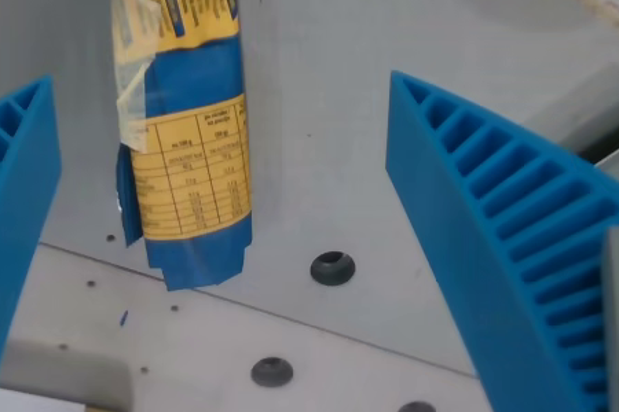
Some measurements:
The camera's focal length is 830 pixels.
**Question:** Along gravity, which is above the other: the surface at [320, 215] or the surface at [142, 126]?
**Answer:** the surface at [142, 126]

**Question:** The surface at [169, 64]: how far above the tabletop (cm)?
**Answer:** 2.6 cm

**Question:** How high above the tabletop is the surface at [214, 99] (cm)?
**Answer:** 2.5 cm

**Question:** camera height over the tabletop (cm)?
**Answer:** 26.7 cm

